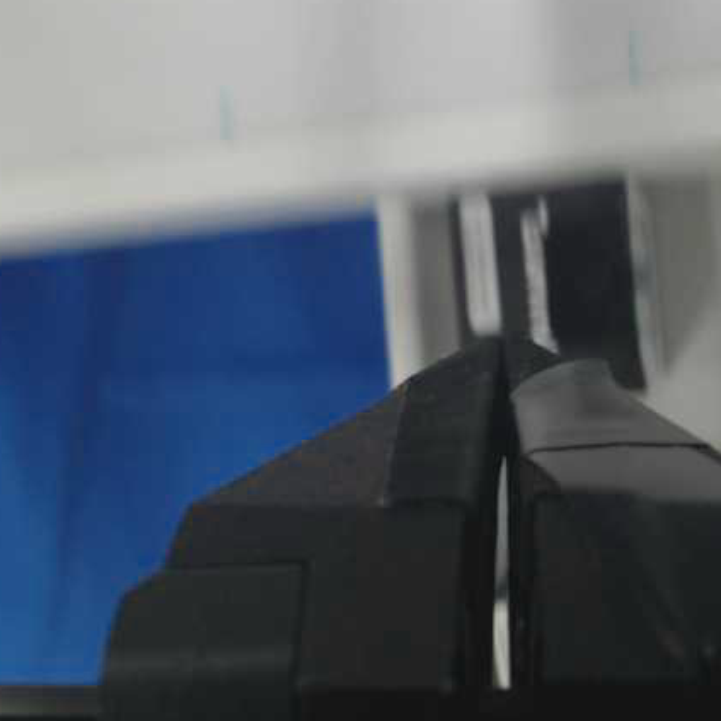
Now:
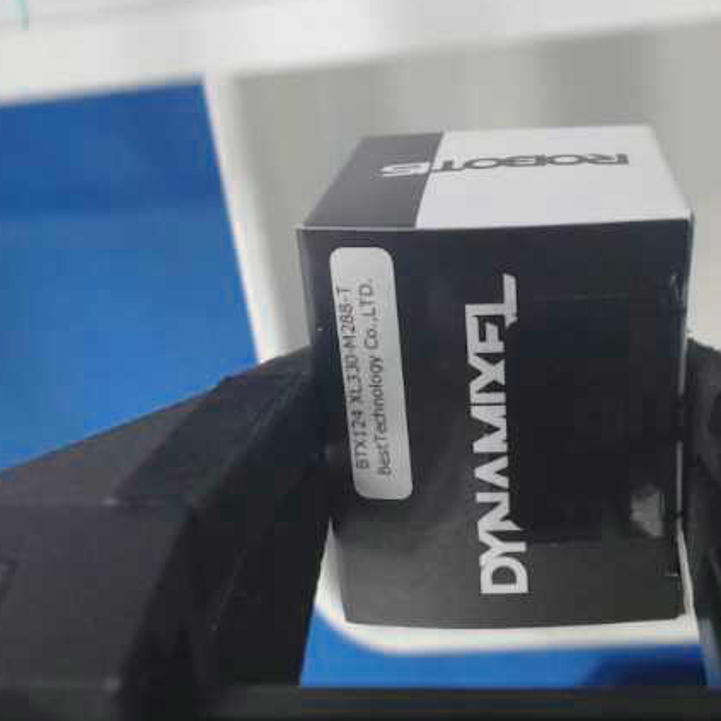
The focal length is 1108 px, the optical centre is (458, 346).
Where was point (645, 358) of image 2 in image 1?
moved
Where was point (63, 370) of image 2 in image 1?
hidden
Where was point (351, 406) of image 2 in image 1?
moved
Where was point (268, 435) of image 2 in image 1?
on the gripper
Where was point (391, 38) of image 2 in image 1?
[564, 142]
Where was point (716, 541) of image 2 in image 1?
on the gripper
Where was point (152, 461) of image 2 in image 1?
on the gripper
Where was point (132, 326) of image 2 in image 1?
hidden
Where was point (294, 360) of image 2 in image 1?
on the gripper
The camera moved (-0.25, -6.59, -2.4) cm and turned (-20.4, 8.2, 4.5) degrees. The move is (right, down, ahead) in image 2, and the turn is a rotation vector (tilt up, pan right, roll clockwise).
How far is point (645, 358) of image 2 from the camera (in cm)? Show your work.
In image 1: it moved, so can't triangulate
Depth by eye ≈ 12.6 cm
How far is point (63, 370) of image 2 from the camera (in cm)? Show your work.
In image 1: hidden, so can't triangulate
Depth by eye ≈ 37.3 cm
